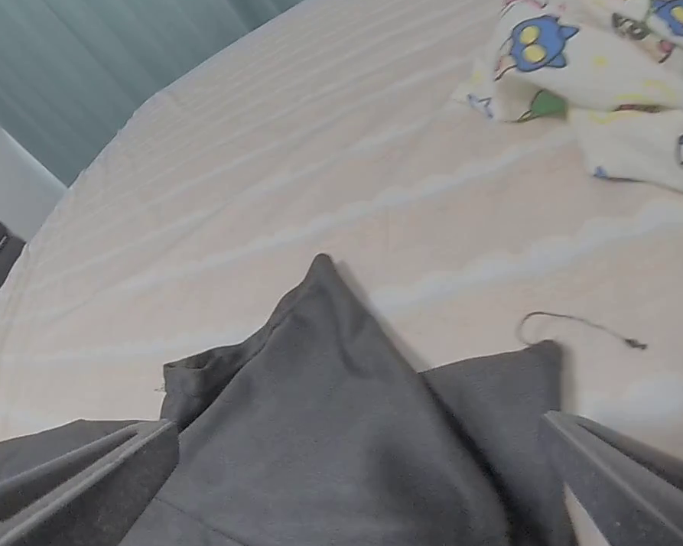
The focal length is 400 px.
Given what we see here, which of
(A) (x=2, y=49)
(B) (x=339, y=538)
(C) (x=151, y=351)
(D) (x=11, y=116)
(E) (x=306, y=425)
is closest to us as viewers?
(B) (x=339, y=538)

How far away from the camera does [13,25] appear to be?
4.499 feet

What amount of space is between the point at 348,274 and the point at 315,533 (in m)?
0.139

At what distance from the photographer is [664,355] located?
123 millimetres

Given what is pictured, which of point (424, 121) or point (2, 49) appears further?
point (2, 49)

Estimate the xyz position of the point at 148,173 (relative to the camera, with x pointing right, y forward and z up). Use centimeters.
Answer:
(-33.1, 62.4, 16.5)

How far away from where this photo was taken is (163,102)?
3.418 ft

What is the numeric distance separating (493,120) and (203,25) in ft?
5.208

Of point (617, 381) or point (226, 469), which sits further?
point (226, 469)

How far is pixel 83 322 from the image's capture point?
0.409 m

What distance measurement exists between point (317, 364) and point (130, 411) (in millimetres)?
169

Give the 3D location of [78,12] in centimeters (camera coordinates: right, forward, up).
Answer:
(-120.4, 134.9, 113.7)

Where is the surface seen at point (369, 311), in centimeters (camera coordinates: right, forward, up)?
(1.5, 21.2, -2.1)

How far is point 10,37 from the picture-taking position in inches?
55.85

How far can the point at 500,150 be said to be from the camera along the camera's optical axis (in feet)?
0.746

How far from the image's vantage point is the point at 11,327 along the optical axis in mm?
572

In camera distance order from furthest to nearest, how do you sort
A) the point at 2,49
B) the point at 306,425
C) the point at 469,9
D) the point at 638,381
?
the point at 2,49 → the point at 469,9 → the point at 306,425 → the point at 638,381

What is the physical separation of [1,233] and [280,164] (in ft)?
7.660

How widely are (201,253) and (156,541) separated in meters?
0.234

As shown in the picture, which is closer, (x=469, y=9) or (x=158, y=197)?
(x=469, y=9)

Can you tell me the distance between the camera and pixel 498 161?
22.3cm

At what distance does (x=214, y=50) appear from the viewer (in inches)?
57.32

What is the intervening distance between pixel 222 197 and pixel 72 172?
245.4cm
